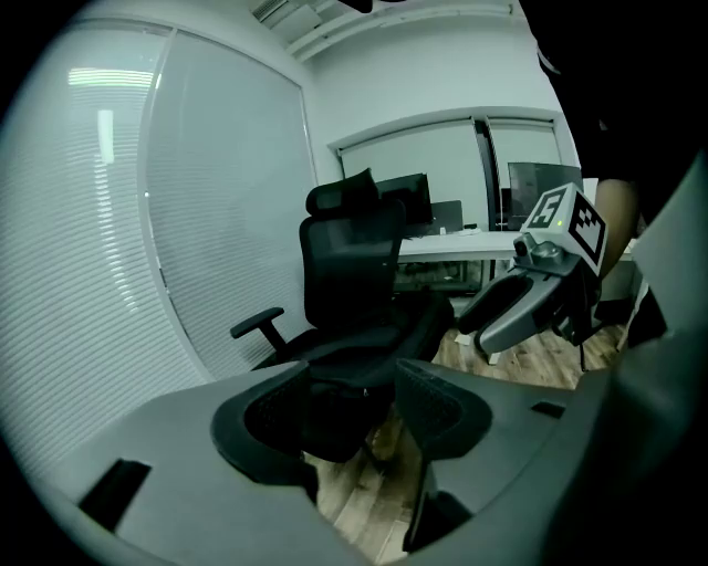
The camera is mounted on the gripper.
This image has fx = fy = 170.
1. Which has the lower depth value, point (x=489, y=335) or point (x=461, y=270)?
Options: point (x=461, y=270) | point (x=489, y=335)
point (x=489, y=335)
2. Which of these two is further from the camera: point (x=246, y=306), point (x=386, y=276)?
Options: point (x=386, y=276) | point (x=246, y=306)
point (x=246, y=306)
3. How far away does point (x=235, y=233) sit from the point where this was shot?
Options: 74.9 centimeters | 143.8 centimeters
74.9 centimeters
4. Is it the case that point (x=376, y=270) lies farther from the camera than point (x=434, y=285)?
Options: Yes | No
No
